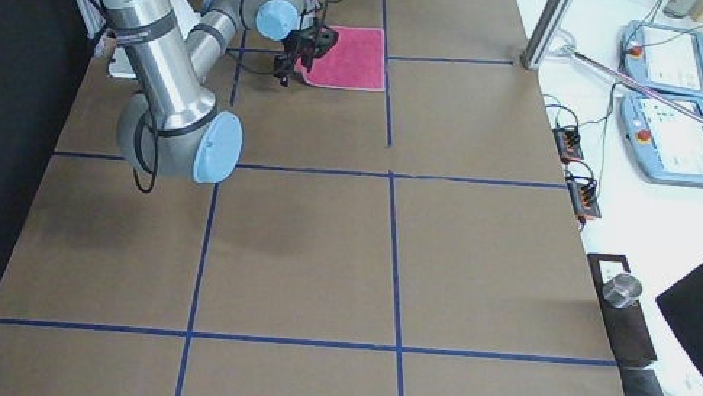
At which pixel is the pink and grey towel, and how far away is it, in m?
(355, 60), 1.448 m
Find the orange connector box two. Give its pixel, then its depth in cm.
(581, 189), 129.3 cm
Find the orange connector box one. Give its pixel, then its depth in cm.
(568, 141), 137.0 cm
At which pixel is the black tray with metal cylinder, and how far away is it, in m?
(628, 327), 1.067 m
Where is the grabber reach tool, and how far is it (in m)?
(561, 44), 1.627 m
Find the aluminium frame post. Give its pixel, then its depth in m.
(558, 3), 1.263 m
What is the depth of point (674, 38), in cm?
175.6
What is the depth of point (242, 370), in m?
0.981
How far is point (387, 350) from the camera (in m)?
1.002
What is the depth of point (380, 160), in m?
1.262
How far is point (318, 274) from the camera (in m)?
1.091
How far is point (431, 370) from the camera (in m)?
0.981
